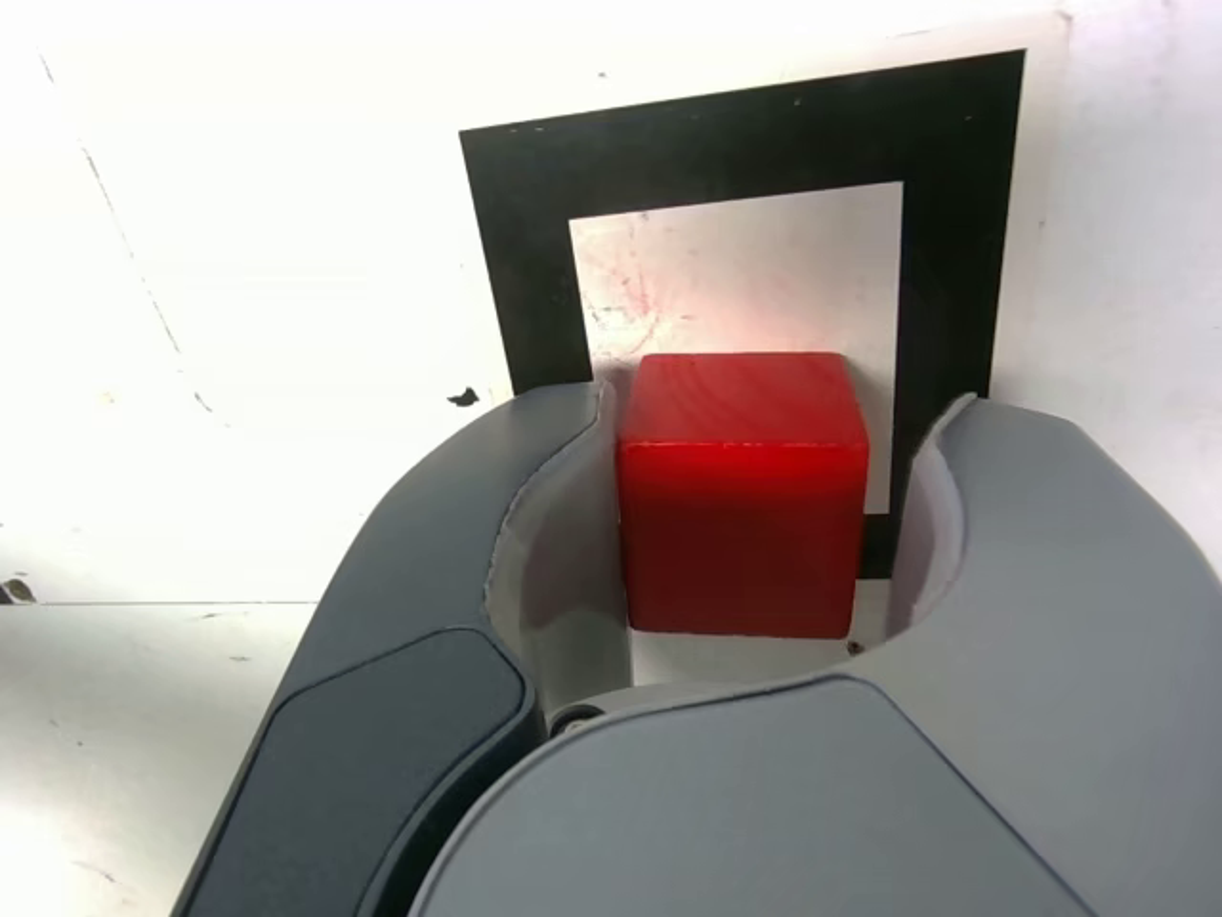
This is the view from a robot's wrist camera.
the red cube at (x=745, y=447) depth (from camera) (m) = 0.116
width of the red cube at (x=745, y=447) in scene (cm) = 3.8
